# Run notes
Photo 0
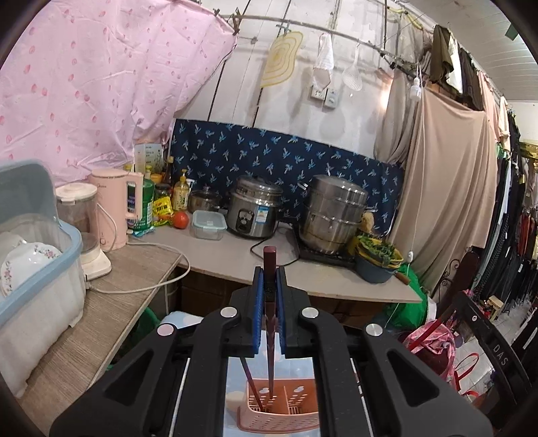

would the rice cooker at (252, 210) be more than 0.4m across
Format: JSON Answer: {"value": false}
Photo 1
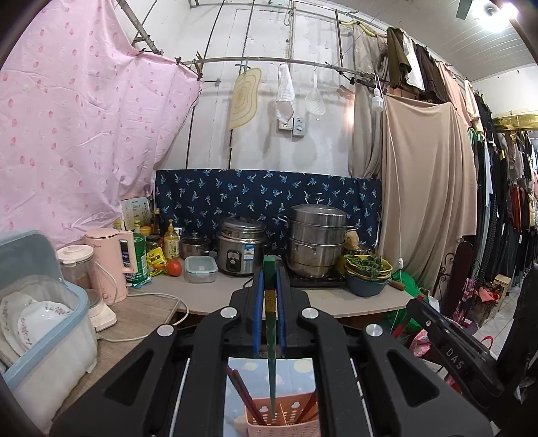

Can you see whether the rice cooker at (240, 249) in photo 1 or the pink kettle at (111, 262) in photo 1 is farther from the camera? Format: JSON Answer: {"value": "rice cooker"}
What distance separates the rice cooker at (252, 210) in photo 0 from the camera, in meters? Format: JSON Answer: {"value_m": 0.903}
